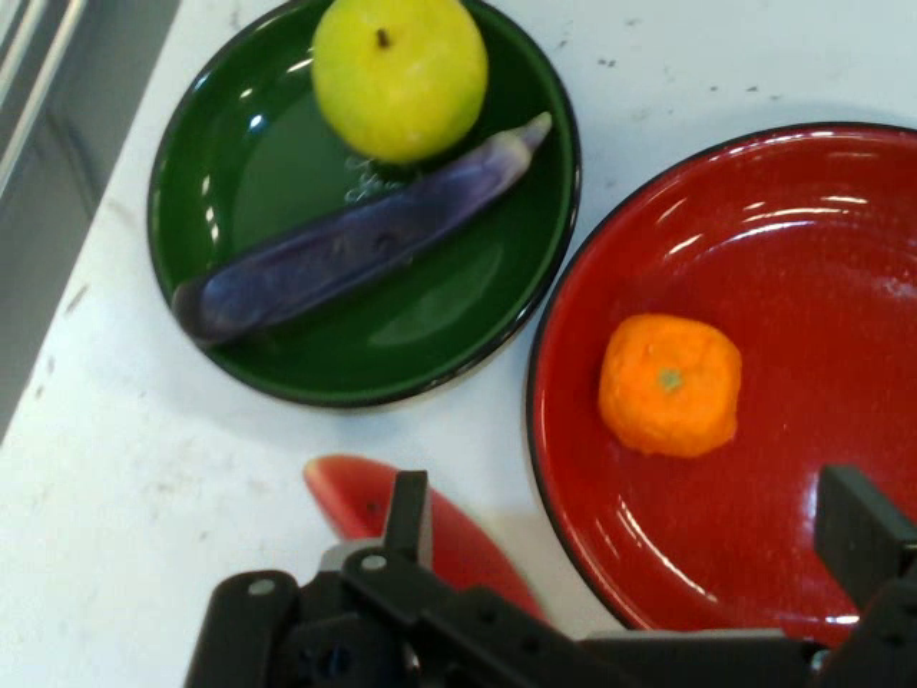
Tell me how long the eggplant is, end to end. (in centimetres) ~18.0cm
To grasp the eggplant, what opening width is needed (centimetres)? ~3.5cm
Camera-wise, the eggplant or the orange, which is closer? the orange
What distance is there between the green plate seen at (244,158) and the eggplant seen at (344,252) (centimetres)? ~10.7cm
